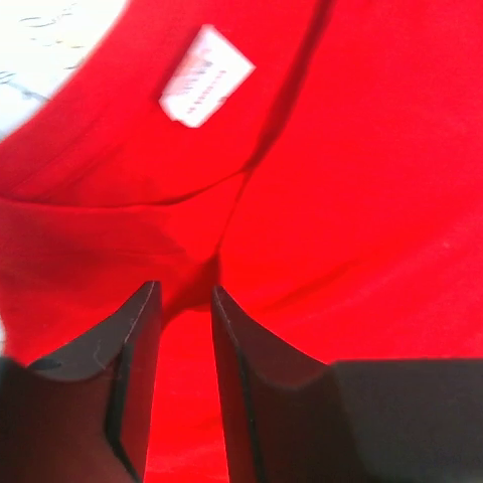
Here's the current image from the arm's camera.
Q: Going by the photo, to move the small white label to where the red cloth at [345, 195] is, would you go right or left?
A: right
Q: Do you think the small white label is narrow enough for the gripper fingers if they open to 4 centimetres? Reply YES or NO.
A: YES
Q: Down or up in the picture: which way must the small white label go to end up at the red cloth at [345, 195]?
A: down
